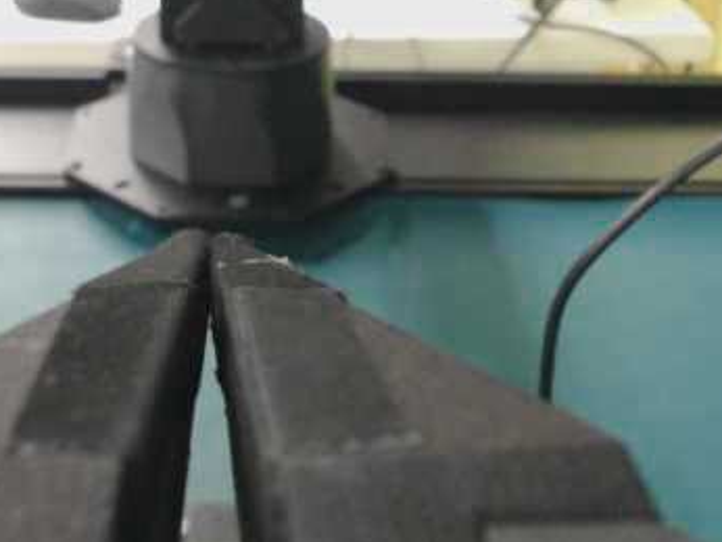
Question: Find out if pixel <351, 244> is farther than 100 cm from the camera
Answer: no

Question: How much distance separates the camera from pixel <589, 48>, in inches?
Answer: about 42.0 in

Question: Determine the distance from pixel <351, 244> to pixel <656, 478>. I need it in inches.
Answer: about 8.7 in

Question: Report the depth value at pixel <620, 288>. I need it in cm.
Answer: about 73.6 cm

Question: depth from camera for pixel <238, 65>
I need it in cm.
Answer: about 67.1 cm

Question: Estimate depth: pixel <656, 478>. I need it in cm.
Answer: about 60.2 cm

